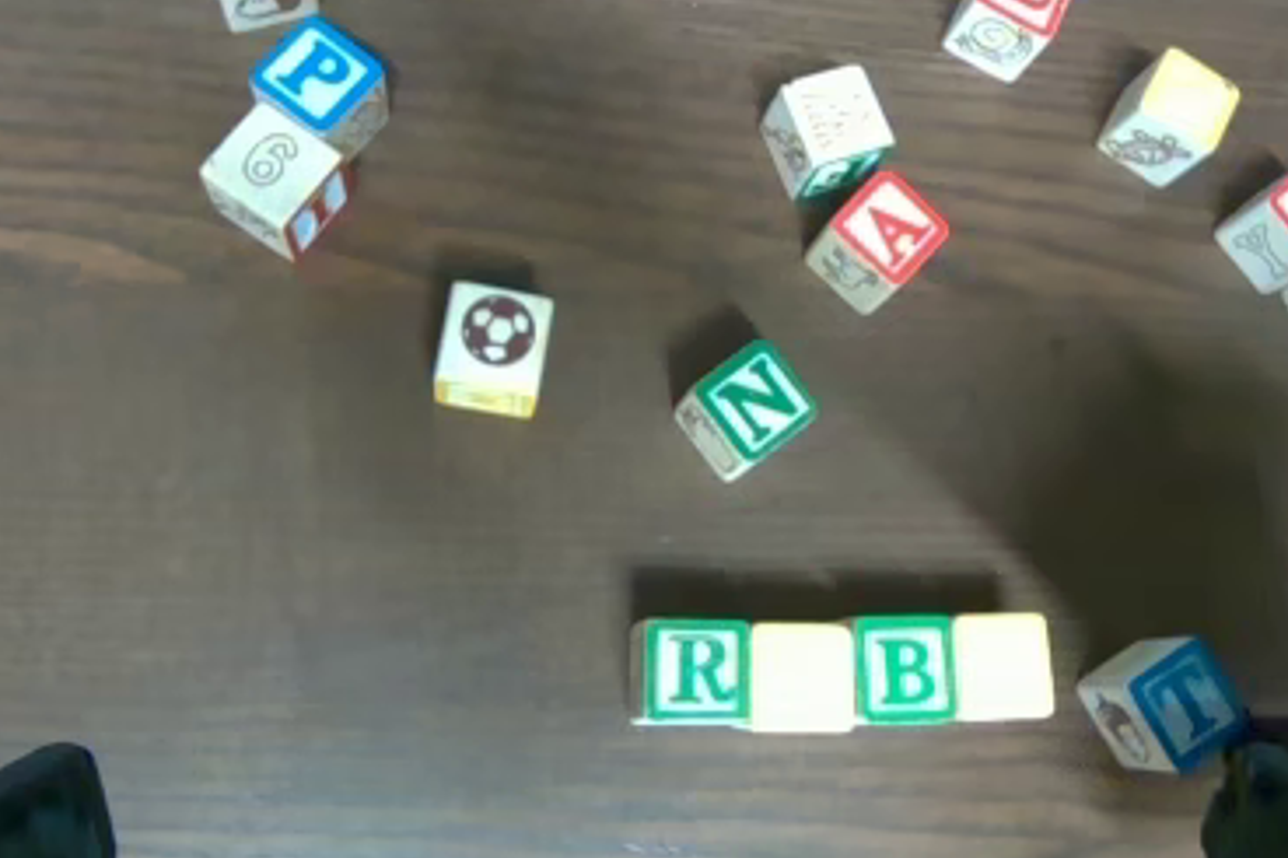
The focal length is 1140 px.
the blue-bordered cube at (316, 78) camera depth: 13.4 in
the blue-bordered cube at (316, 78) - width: 1.5 in
